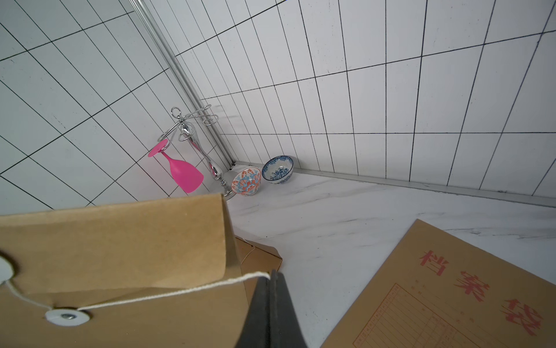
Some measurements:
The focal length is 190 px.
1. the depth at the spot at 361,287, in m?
Approximately 0.404m.
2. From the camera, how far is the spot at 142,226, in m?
Estimated at 0.090m.
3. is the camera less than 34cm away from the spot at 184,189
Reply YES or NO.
NO
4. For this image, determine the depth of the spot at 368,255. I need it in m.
0.440m or so.
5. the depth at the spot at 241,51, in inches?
Approximately 21.3in.
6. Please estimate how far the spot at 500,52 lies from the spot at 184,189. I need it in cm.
My estimate is 77.6cm.
